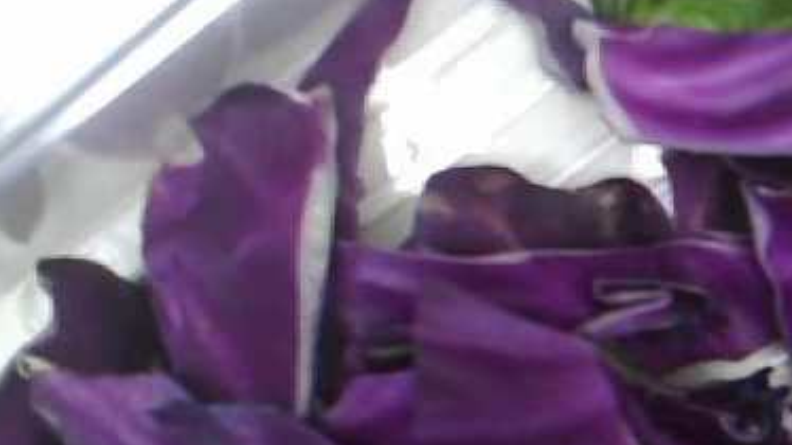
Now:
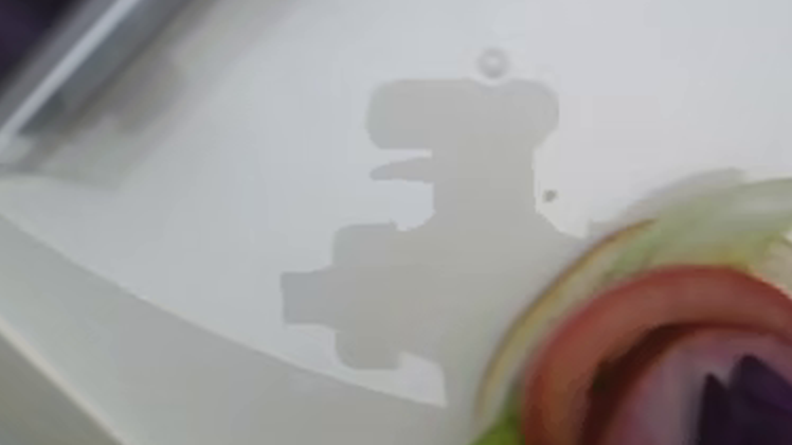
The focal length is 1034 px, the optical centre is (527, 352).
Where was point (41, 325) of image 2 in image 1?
out of view
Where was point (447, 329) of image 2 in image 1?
out of view
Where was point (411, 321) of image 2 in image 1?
out of view
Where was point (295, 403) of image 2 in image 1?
out of view
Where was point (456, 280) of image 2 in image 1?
out of view
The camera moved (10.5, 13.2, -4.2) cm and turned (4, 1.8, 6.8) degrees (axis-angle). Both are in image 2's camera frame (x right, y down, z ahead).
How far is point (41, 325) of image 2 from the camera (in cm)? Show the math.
Match in image 1: out of view, so can't triangulate
Estimated depth ≈ 22.1 cm
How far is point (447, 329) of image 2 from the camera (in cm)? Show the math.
Match in image 1: out of view, so can't triangulate
Estimated depth ≈ 22.5 cm
